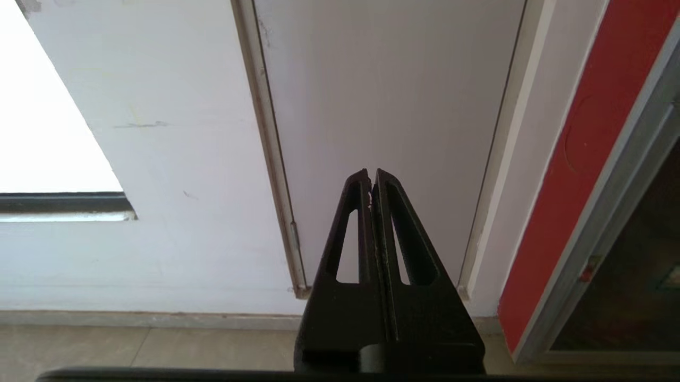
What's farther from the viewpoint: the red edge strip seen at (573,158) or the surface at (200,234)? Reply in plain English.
From the camera's viewpoint, the farther of the red edge strip seen at (573,158) and the surface at (200,234) is the surface at (200,234).
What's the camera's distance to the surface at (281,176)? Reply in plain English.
Measured from the camera, the surface at (281,176) is 0.905 metres away.
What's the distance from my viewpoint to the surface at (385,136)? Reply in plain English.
The camera sees the surface at (385,136) at a depth of 0.812 metres.
